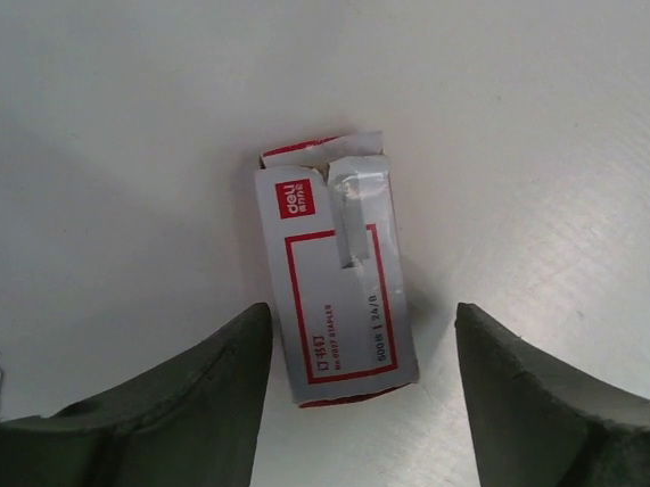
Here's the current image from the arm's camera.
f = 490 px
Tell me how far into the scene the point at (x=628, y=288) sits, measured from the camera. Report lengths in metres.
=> 0.156
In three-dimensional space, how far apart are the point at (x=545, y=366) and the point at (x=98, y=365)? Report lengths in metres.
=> 0.129
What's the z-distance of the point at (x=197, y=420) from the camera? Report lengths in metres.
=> 0.084
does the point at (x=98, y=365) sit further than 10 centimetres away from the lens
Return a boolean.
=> true
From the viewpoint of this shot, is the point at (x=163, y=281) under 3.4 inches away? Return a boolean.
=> false
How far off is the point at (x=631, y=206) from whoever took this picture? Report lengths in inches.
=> 6.1
